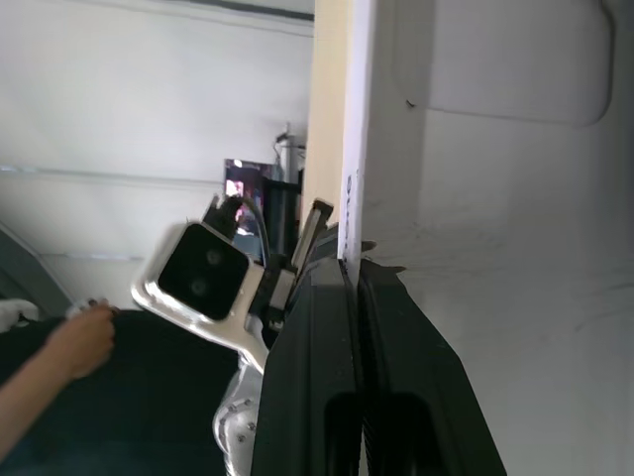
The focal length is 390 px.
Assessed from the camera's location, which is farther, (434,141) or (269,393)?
(434,141)

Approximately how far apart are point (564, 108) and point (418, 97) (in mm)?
52

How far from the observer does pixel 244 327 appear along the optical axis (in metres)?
0.193

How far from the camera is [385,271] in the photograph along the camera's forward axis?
0.085m

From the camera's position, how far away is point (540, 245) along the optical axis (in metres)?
0.124

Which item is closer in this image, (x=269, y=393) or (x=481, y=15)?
(x=269, y=393)

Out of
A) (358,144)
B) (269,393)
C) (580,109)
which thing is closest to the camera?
(269,393)

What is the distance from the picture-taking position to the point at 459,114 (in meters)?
0.118

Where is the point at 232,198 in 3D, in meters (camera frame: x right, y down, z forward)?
(-0.049, -0.023, 0.239)

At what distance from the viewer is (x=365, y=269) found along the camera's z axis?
0.085m

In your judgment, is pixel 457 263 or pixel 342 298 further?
pixel 457 263

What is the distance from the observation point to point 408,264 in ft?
0.381

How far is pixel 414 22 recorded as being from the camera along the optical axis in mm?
116

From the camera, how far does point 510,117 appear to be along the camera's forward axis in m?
0.122

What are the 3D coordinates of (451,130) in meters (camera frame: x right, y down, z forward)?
(0.042, -0.032, 0.118)

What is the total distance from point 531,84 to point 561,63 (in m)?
0.014

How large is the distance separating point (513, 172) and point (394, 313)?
78mm

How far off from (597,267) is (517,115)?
57 millimetres

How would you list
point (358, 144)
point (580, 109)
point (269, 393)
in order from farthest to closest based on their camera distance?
point (580, 109) > point (358, 144) > point (269, 393)

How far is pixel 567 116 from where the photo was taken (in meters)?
0.127

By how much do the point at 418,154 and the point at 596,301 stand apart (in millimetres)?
80

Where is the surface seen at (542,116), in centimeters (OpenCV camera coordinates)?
(7.4, -3.9, 12.5)
